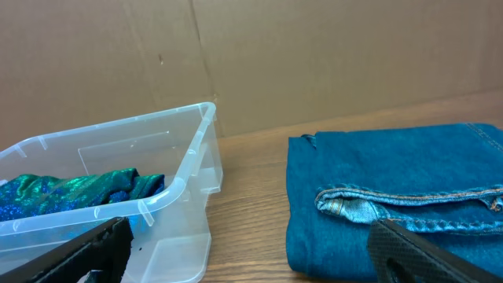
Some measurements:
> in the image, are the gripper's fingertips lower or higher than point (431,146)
Lower.
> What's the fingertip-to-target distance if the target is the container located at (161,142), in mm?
About 418 millimeters.
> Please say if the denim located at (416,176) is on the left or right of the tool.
Right.
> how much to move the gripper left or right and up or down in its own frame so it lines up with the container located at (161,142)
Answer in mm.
Left 167 millimeters and down 131 millimeters.
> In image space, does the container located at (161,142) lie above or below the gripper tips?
Above.
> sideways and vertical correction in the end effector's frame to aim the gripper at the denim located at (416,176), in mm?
Right 203 millimeters and down 97 millimeters.
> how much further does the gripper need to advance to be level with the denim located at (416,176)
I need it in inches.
About 7.6 inches.
